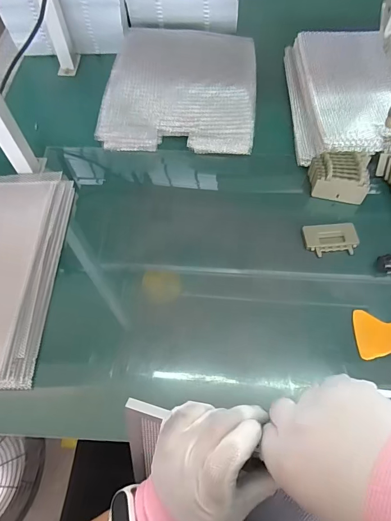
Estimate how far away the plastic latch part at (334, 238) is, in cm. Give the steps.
Opposite edges: (303, 242), (358, 237)
Actual span ≈ 9.0 cm
Span in pixels = √((358 − 303)² + (242 − 237)²) = 55 px
Focal length ≈ 350 px
Depth = focal length × actual span / span in pixels = 350 × 9.0 / 55 = 57.3 cm
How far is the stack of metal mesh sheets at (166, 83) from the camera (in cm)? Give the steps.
Opposite edges: (104, 92), (256, 91)
Actual span ≈ 31.0 cm
Span in pixels = √((256 − 104)² + (92 − 91)²) = 152 px
Depth = focal length × actual span / span in pixels = 350 × 31.0 / 152 = 71.4 cm
